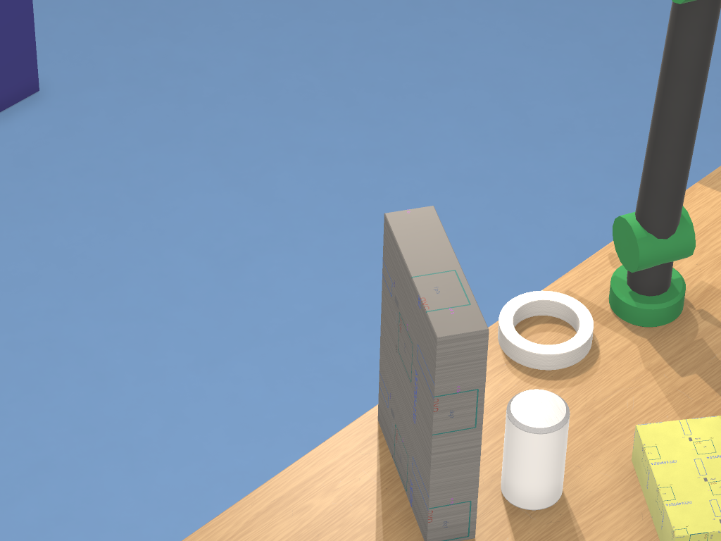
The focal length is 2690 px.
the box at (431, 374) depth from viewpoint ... 2.66 m.
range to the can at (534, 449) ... 2.79 m.
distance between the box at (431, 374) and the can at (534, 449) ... 0.19 m.
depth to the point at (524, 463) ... 2.81 m.
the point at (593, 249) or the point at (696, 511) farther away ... The point at (593, 249).
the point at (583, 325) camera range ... 3.04 m.
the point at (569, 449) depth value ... 2.92 m.
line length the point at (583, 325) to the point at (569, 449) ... 0.18 m.
